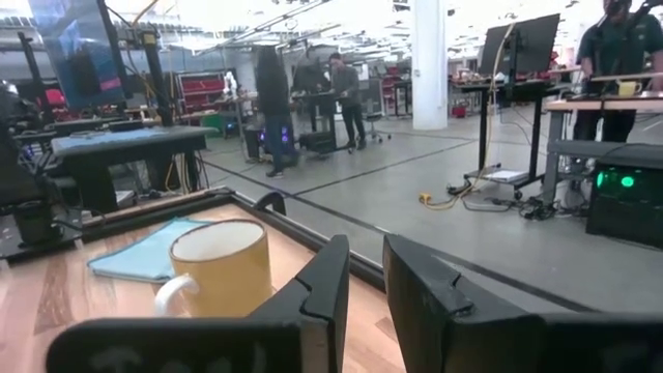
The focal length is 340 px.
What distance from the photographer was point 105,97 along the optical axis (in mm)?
953

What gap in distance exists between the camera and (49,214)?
2.017ft

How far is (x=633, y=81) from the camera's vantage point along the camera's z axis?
2.379m

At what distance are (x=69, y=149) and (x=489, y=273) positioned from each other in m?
1.981

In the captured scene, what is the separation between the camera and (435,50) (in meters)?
4.944

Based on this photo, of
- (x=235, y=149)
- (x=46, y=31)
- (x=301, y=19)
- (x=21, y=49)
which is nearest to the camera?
(x=46, y=31)

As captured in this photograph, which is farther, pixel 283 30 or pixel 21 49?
pixel 283 30

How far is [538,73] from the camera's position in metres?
2.701

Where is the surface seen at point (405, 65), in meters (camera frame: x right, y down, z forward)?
(1.279, -2.134, 5.842)

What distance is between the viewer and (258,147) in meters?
5.003

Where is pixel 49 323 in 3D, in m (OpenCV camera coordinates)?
(-0.354, 0.170, 0.414)

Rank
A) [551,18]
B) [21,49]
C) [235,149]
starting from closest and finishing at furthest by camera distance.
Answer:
[551,18], [21,49], [235,149]

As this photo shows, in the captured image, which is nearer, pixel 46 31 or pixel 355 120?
pixel 46 31

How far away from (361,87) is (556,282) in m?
4.242

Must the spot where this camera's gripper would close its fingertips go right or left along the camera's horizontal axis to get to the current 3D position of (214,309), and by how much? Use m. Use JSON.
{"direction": "left", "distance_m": 0.119}

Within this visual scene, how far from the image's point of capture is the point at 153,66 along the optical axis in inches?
56.50

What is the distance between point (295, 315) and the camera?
0.058m

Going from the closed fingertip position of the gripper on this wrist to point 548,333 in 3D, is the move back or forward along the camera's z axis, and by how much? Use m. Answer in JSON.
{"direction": "back", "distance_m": 0.074}

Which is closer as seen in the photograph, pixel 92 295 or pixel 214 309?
pixel 214 309

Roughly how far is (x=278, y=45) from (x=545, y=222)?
4475 mm

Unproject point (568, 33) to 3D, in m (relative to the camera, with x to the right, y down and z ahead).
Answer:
(2.264, -1.481, 3.182)

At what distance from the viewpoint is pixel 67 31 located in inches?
38.60

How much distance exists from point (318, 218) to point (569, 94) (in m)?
2.237

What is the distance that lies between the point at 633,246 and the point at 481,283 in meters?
1.056

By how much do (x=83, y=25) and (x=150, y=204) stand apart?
1.793ft

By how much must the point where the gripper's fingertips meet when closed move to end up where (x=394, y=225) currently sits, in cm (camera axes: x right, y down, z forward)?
(46.5, 26.9, 247.7)

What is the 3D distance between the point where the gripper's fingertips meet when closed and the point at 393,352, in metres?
0.265
